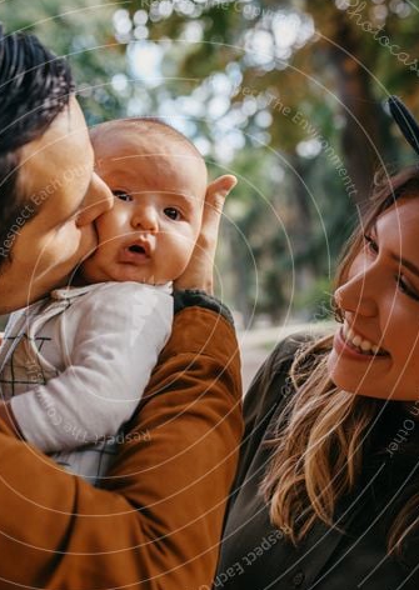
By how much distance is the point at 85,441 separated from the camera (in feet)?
1.86

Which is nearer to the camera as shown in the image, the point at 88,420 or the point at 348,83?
the point at 88,420

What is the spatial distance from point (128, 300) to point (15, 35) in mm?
190

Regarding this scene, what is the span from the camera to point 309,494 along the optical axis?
2.52 feet

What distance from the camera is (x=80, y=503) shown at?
541 mm

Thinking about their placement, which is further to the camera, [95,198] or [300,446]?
[300,446]

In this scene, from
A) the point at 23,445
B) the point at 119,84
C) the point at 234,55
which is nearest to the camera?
the point at 23,445

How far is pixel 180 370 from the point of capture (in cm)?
59

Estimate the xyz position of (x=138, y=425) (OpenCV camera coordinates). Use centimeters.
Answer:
(-5, 8, 57)

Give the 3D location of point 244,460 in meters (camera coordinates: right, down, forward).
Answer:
(0.03, 0.15, 0.80)

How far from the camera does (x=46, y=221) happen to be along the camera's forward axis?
574mm

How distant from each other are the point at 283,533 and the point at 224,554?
6cm

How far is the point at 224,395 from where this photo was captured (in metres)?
0.61

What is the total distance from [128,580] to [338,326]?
0.94 ft

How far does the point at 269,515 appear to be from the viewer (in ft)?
2.54

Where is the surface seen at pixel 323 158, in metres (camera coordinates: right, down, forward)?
(0.10, -0.12, 0.80)

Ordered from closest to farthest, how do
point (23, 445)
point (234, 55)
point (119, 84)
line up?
point (23, 445) < point (119, 84) < point (234, 55)

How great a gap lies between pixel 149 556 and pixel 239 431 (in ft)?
0.38

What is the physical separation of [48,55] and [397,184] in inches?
11.5

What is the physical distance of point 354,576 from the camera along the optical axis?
748 mm

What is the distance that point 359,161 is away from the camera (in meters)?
0.80

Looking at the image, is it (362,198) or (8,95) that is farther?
(362,198)

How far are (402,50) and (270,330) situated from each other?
0.43 metres
